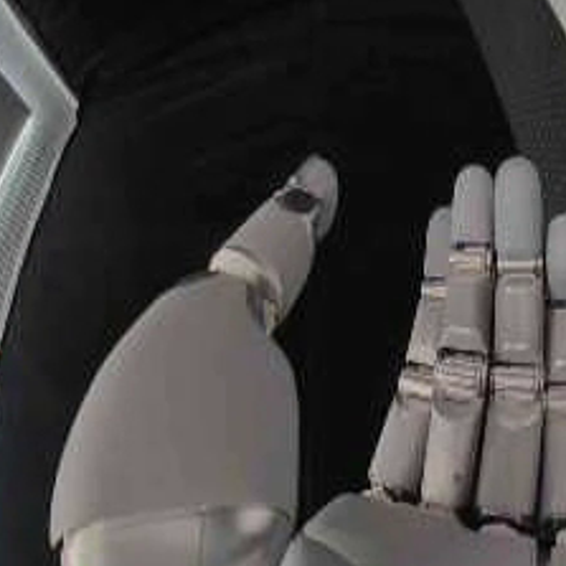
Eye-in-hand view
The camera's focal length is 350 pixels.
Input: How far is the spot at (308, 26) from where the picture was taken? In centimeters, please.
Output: About 114 cm.
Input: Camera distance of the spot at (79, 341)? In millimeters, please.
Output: 1131 mm.
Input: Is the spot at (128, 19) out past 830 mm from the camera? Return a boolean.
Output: True
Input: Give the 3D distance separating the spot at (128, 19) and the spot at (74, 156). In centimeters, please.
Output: I get 58 cm.
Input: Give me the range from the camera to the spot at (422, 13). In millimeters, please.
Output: 957 mm, roughly.
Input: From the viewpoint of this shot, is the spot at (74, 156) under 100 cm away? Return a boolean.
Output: False
